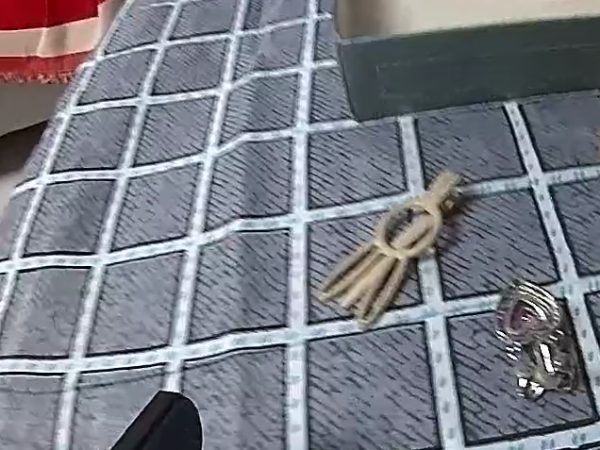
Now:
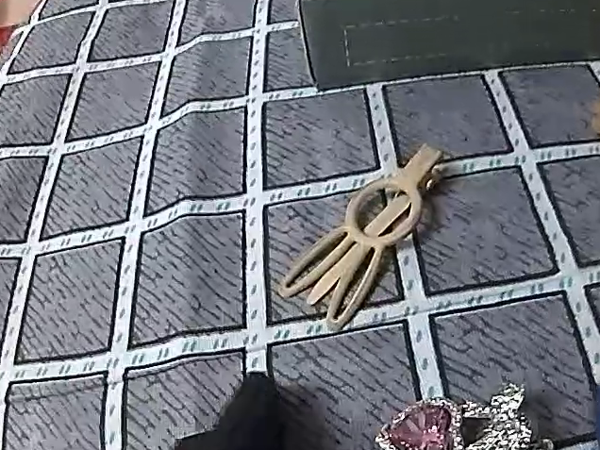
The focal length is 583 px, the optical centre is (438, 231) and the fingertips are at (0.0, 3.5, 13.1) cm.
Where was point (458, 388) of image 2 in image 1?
[466, 379]
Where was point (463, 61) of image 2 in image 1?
[486, 94]
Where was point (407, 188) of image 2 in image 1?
[430, 208]
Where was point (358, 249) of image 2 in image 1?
[385, 260]
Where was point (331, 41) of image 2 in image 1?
[367, 79]
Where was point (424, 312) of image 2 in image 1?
[440, 314]
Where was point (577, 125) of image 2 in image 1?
[587, 149]
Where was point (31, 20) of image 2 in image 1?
[95, 54]
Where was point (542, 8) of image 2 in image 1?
[560, 42]
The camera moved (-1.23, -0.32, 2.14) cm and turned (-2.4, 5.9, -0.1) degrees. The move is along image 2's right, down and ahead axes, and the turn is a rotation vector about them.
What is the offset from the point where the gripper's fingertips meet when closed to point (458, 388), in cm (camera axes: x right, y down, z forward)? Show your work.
Match in image 1: (466, 379)
Lens distortion: small
Corrected for the turn = (466, 379) rotated by (2.4, -5.9, 0.1) degrees = (406, 353)
Shift in x = 406 - 458 = -52 px
Pixels from centre = 406 - 438 = -32 px
Depth = (focal length * move right - pixels from centre * move ahead) / shift = (583 * (-1.23) - (-32) * 2.14) / (-52) = (-717.09 - (-68.48)) / (-52) = -648.61 / (-52) = 12.5 cm
Right of the camera: about 0.5 cm
Down from the camera: about 3.5 cm
From the fingertips = (right, down, depth) - fingertips = (0.5, 3.5, 12.5) - (0.0, 3.5, 13.1) = (0.5, 0.0, -0.6) cm
Would closing now pinch that exact spot? yes
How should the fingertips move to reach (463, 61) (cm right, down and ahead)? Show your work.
Match in image 1: (486, 94)
Lens distortion: small
Corrected for the turn = (486, 94) rotated by (2.4, -5.9, 0.1) degrees = (426, 68)
Shift in x = 426 - 463 = -37 px
Pixels from centre = 426 - 438 = -12 px
Depth = (focal length * move right - pixels from centre * move ahead) / shift = (583 * (-1.23) - (-12) * 2.14) / (-37) = (-717.09 - (-25.68)) / (-37) = -691.41 / (-37) = 18.7 cm
Right of the camera = (x - centre x) * depth / focal length = (463 - 438) * 18.7 / 583 = 0.8 cm
Down from the camera = (y - centre y) * depth / focal length = (61 - 231) * 18.7 / 583 = -5.5 cm
From the fingertips = (right, down, depth) - fingertips = (0.8, -5.5, 18.7) - (0.0, 3.5, 13.1) = (0.8, -9.0, 5.6) cm
Would closing now pinch that exact spot? no
